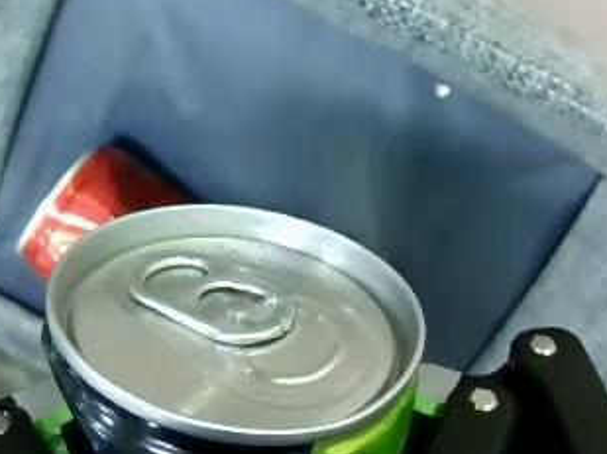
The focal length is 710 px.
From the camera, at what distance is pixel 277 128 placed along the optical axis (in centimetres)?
25.4

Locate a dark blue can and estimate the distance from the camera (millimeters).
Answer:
(238, 362), 119 millimeters

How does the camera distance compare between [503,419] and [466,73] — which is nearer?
[503,419]

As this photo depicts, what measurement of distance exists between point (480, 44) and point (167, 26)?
0.431ft

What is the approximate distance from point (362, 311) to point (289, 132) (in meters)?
0.13

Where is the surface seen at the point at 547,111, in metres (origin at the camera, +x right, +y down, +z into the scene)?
(0.083, -0.037, 0.232)

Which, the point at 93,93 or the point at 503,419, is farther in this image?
the point at 93,93

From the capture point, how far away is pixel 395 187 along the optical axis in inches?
10.13

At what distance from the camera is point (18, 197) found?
270mm

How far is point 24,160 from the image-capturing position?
264 mm

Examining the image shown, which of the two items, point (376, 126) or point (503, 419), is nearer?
point (503, 419)

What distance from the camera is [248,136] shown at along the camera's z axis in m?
0.26

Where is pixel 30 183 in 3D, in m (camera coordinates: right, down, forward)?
(-0.107, -0.016, 0.267)

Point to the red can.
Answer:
[89,211]

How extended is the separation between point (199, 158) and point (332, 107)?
5.2 centimetres

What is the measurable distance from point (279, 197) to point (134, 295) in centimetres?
13.6

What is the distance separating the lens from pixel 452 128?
24.8cm

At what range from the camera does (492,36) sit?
14.9cm

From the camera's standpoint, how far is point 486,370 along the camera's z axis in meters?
0.27
